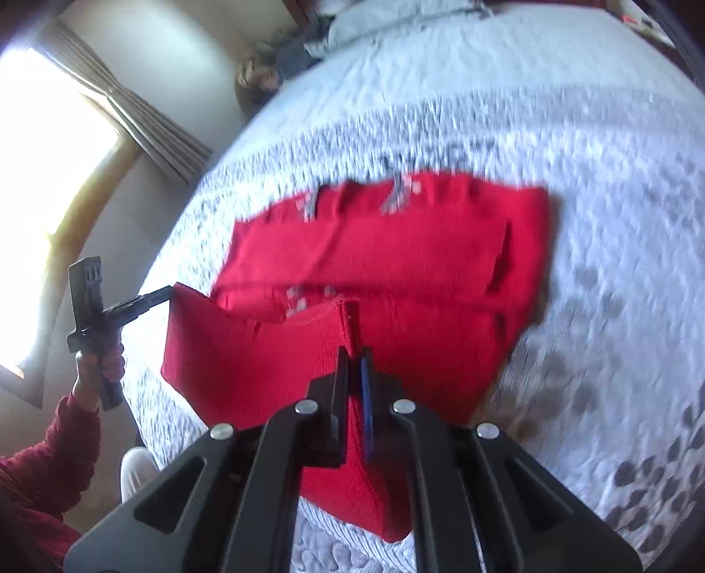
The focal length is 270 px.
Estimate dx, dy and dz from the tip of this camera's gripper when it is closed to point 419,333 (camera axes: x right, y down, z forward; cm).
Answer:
(5.7, 0.2, 10.5)

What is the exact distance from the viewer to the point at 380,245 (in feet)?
0.986

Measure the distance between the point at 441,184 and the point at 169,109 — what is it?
162.5cm

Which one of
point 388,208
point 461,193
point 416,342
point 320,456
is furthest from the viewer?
point 388,208

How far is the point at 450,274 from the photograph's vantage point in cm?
23.7

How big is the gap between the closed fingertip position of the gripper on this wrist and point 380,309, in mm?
142

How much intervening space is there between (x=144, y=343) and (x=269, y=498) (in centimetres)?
69.2

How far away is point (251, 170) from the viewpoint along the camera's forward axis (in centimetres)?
65.4

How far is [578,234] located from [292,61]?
1.425 m

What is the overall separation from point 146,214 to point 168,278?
835mm

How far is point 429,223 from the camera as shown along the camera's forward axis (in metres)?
0.281

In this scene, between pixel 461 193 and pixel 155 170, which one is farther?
pixel 155 170

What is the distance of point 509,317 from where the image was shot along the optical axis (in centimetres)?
19.3

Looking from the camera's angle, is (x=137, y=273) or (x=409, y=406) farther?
(x=137, y=273)

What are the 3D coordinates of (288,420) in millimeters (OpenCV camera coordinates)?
(-19, 38, 73)

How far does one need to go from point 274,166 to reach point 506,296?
58.8cm

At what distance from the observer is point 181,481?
47 mm

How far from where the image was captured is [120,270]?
1.013 m

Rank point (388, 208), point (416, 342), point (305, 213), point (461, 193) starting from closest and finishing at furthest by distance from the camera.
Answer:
point (416, 342)
point (461, 193)
point (388, 208)
point (305, 213)

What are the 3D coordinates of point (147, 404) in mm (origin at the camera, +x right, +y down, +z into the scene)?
(-422, 233, 401)

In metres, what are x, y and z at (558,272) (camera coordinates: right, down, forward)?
(0.177, -0.016, 0.186)

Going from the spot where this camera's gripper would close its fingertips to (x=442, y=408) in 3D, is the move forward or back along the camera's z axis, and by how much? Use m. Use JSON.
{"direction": "forward", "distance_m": 0.062}

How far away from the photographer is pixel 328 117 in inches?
23.63

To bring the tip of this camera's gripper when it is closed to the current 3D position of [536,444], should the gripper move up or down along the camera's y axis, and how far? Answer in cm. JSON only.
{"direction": "down", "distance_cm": 7.2}

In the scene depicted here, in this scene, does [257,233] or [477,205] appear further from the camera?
[257,233]

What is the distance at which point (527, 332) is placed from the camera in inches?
7.21

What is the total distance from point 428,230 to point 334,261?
117 millimetres
